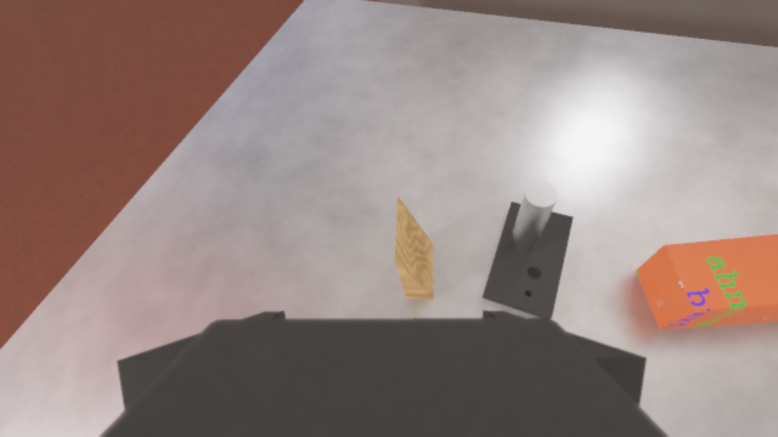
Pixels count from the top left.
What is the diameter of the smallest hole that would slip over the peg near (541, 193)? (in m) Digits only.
0.02

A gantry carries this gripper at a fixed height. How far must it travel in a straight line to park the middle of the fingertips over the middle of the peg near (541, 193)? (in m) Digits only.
0.13

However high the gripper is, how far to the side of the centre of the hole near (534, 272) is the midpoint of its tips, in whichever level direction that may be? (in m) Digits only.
0.11

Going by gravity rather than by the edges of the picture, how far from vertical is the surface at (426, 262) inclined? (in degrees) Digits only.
16

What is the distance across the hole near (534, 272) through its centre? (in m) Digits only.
0.01

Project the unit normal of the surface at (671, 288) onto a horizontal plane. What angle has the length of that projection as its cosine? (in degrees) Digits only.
0

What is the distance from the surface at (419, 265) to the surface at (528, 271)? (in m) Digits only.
0.08

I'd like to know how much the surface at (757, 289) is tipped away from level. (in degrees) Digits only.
0

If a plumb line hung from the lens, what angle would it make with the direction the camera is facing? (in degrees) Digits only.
31

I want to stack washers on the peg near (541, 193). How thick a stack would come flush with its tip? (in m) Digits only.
0.07

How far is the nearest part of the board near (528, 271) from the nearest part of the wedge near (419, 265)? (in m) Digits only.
0.04

